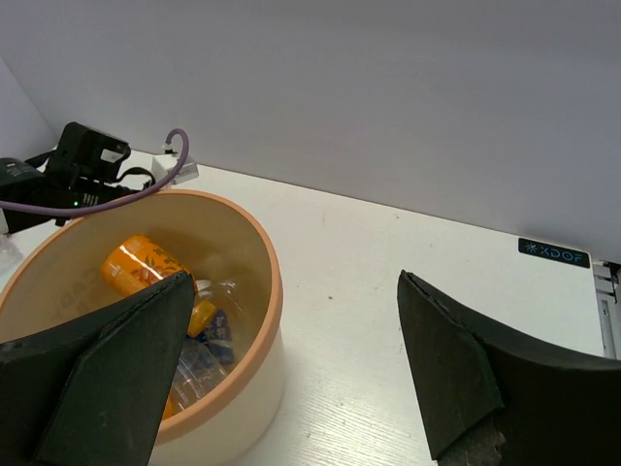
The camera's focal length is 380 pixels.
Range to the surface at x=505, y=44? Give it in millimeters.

449

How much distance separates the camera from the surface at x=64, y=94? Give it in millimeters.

779

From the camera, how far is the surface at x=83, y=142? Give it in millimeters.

431

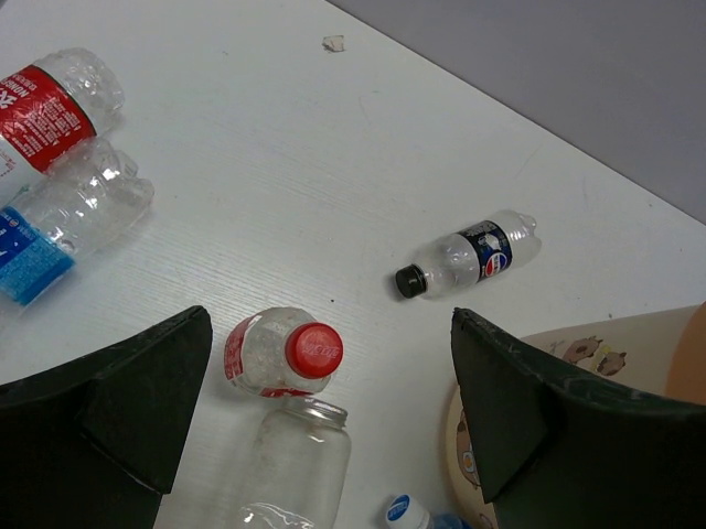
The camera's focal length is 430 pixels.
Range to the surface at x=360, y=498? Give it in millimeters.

375

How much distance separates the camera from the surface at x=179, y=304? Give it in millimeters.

357

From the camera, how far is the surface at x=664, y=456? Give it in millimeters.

51

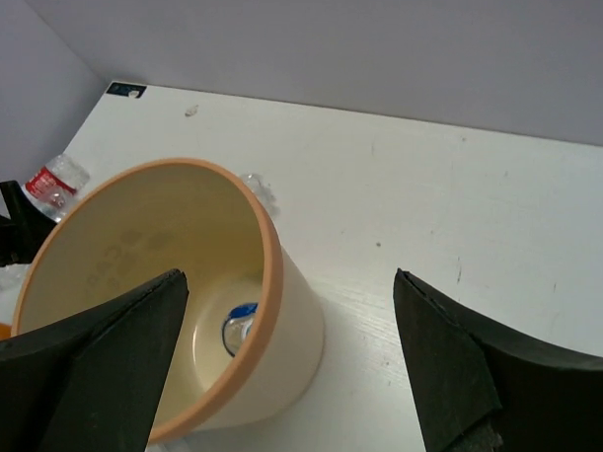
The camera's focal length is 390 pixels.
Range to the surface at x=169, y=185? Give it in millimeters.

387

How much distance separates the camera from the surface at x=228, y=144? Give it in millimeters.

700

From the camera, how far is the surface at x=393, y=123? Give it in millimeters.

615

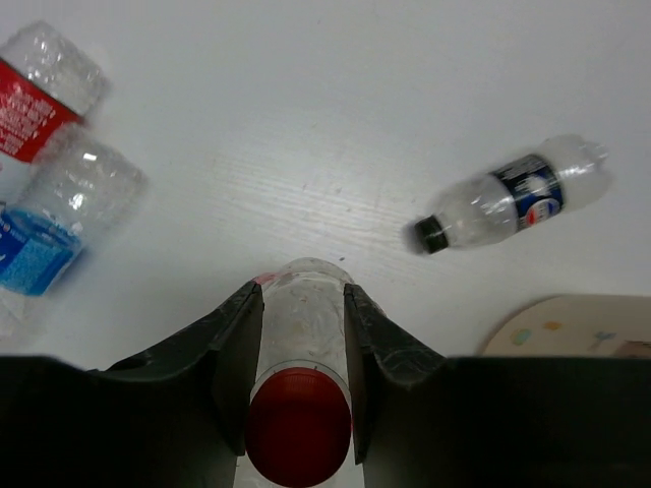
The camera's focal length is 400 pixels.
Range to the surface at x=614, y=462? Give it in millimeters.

29

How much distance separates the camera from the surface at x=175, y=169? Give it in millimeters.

338

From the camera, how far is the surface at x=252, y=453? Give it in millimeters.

107

